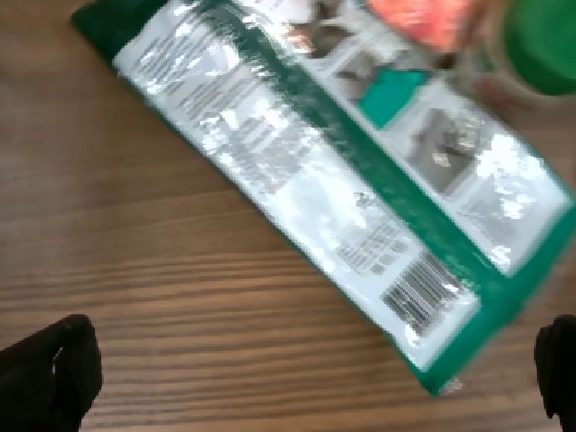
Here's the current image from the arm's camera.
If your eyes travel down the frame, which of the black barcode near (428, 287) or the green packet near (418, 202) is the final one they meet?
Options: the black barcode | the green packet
the black barcode
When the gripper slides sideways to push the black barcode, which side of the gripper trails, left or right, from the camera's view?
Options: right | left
left
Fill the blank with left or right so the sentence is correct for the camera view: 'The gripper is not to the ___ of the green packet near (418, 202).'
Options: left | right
right
